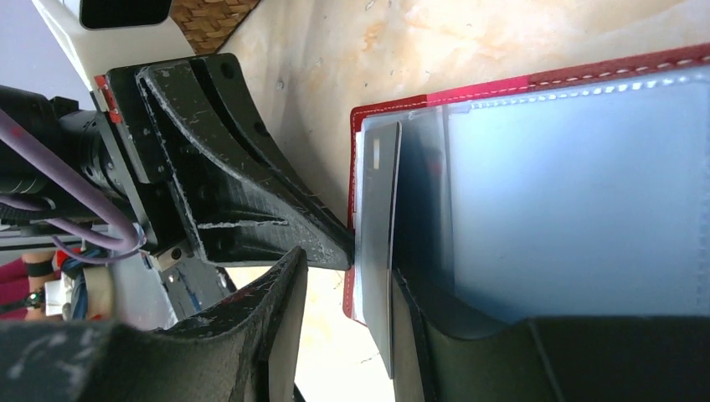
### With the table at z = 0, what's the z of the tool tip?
2.5 cm.

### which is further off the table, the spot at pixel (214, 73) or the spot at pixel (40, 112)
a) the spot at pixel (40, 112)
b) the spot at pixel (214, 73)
a

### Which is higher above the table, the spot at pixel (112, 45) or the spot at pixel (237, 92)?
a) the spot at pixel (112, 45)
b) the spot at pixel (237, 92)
a

